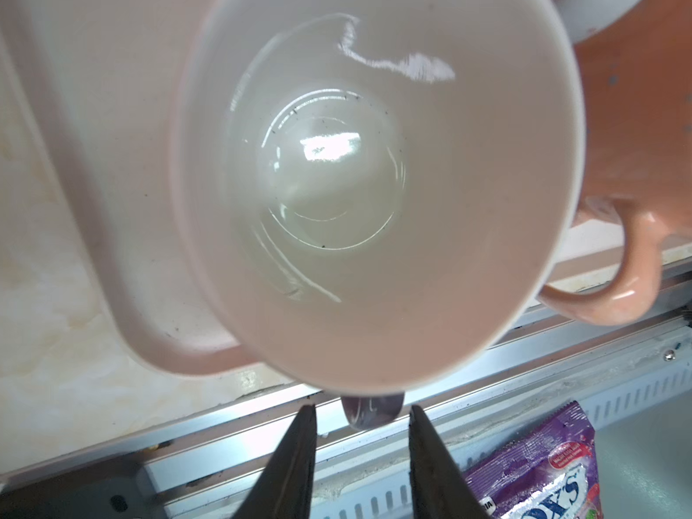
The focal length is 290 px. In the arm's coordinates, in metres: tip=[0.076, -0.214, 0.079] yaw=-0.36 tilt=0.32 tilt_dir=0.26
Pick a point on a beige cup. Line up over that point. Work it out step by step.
Beige cup: pixel (684, 72)
Where the gripper would land: (324, 315)
Offset right in the image: about 0.069 m
Offset up in the image: about 0.092 m
Image right, in the arm's axes = (cos(yaw), sin(yaw)) = (cos(-0.36), sin(-0.36)) = (0.936, -0.352)
Image up, in the arm's axes = (-sin(yaw), cos(yaw)) = (0.352, 0.936)
Move = offset right * image right + offset up * image up = 0.069 * (0.936, -0.352) + 0.092 * (0.352, 0.936) = (0.097, 0.062) m
Target = tip + move = (0.076, -0.214) + (0.097, 0.062) = (0.173, -0.152) m
Length of the move = sqrt(0.097^2 + 0.062^2) = 0.115 m
Lined up before the move (within 0.02 m)? 0.115 >= 0.02, so no
